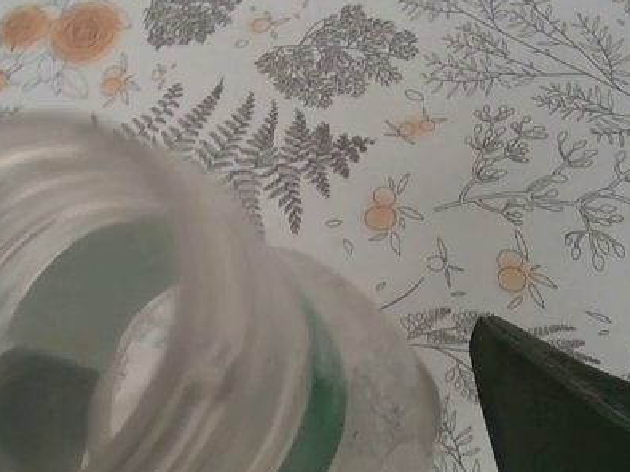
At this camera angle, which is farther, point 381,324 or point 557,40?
point 557,40

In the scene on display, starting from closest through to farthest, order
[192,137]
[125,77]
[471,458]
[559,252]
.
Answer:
[471,458] < [559,252] < [192,137] < [125,77]

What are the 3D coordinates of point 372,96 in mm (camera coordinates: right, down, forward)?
(26, -63, 287)

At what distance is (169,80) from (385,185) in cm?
12.3

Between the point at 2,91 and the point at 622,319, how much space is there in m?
0.313

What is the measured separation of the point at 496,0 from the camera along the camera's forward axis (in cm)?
29.5

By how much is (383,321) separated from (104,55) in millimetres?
202

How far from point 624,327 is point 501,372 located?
127 mm

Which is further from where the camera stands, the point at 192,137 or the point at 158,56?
the point at 158,56

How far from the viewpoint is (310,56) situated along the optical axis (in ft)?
0.987

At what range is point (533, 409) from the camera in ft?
0.366

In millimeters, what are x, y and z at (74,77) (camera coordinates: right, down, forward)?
(-125, -82, 322)

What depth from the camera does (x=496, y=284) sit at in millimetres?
245

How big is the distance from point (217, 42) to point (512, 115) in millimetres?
147

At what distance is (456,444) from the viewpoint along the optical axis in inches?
8.88

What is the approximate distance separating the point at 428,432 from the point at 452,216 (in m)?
0.087

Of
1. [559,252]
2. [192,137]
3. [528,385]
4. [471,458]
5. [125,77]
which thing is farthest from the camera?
[125,77]

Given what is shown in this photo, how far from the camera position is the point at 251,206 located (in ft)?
0.904

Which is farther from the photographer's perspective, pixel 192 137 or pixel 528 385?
pixel 192 137

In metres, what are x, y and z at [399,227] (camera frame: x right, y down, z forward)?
(0.035, -0.004, 0.261)

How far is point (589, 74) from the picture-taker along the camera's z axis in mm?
273

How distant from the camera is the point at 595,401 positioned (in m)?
0.093

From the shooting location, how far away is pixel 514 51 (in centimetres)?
28.3
